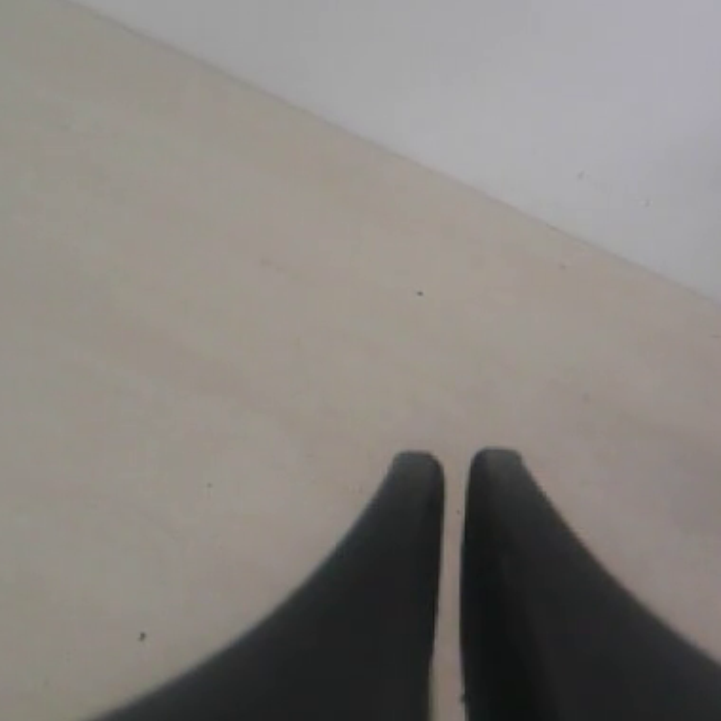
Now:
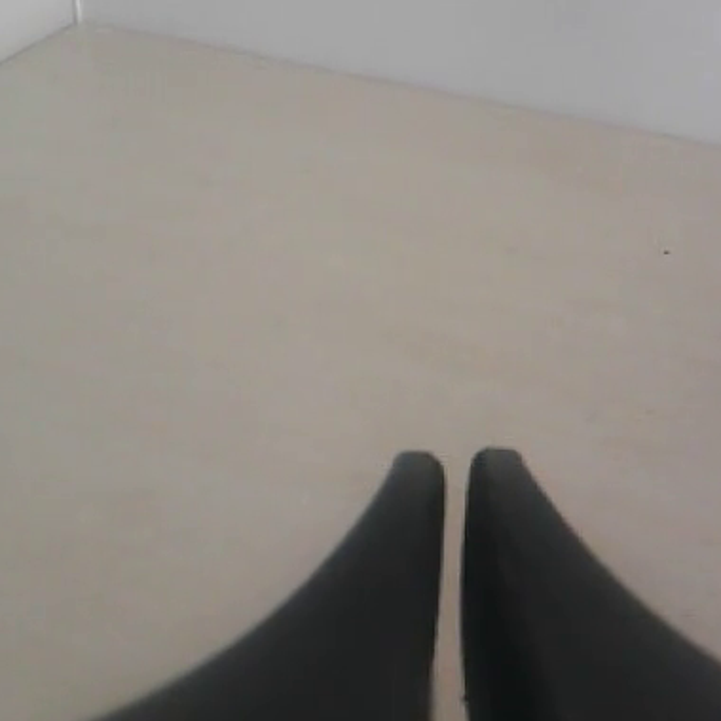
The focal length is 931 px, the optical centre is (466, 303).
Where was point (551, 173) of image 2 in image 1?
[322, 200]
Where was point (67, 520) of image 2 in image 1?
out of view
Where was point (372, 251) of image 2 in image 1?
[112, 245]
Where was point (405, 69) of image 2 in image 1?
[189, 55]
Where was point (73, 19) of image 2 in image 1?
out of view
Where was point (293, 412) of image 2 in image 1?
out of view
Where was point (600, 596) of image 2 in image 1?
on the gripper
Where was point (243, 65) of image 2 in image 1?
[5, 2]
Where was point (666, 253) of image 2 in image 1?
[419, 306]
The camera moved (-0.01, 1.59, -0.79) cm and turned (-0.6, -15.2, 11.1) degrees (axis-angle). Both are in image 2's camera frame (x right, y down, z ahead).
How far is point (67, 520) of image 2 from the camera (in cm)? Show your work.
Match in image 1: out of view, so can't triangulate
Depth by eye ≈ 32.9 cm
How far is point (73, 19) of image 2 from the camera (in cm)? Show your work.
Match in image 1: out of view, so can't triangulate
Depth by eye ≈ 70.4 cm
